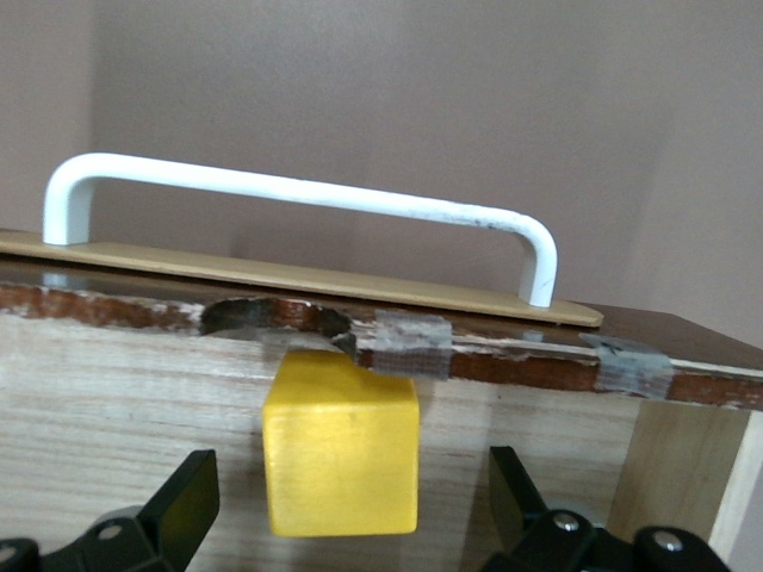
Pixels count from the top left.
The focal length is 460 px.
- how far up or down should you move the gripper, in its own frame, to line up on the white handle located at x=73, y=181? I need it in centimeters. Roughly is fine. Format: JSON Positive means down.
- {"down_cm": -9}
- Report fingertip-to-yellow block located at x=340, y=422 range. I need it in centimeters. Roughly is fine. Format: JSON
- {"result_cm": 3}
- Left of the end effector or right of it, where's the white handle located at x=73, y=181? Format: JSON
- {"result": "left"}
